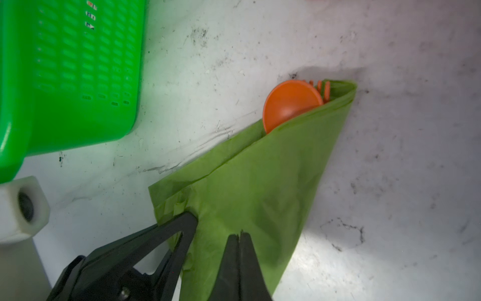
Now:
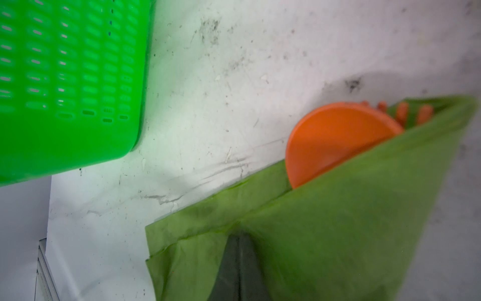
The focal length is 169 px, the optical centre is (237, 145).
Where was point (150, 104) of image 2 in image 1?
[146, 92]
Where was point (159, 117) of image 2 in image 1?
[156, 102]
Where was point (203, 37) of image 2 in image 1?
[194, 41]
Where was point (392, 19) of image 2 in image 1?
[310, 41]
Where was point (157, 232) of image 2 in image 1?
[158, 195]
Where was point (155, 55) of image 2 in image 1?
[149, 52]
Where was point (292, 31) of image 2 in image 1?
[258, 42]
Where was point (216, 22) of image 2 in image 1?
[205, 31]
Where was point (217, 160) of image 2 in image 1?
[209, 131]
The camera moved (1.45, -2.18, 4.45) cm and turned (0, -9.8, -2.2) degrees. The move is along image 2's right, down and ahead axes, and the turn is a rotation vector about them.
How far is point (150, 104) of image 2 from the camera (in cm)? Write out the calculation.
Same point in image 1: (146, 92)
Lens distortion: small
Without the rotation = (146, 92) rotated by (0, 9.8, 2.2) degrees = (182, 93)
Shift in x = 182 - 150 = 32 px
Pixels from centre = 182 - 237 = -55 px
Depth = (focal length × move right - pixels from centre × move ahead) / shift = (169 × 1.45 - (-55) × 4.45) / 32 = (245.05 - (-244.75)) / 32 = 489.8 / 32 = 15.3 cm
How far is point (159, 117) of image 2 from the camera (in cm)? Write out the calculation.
Same point in image 1: (156, 102)
Lens distortion: small
Without the rotation = (156, 102) rotated by (0, 9.8, 2.2) degrees = (191, 102)
Shift in x = 191 - 159 = 32 px
Pixels from centre = 191 - 237 = -46 px
Depth = (focal length × move right - pixels from centre × move ahead) / shift = (169 × 1.45 - (-46) × 4.45) / 32 = (245.05 - (-204.7)) / 32 = 449.75 / 32 = 14.1 cm
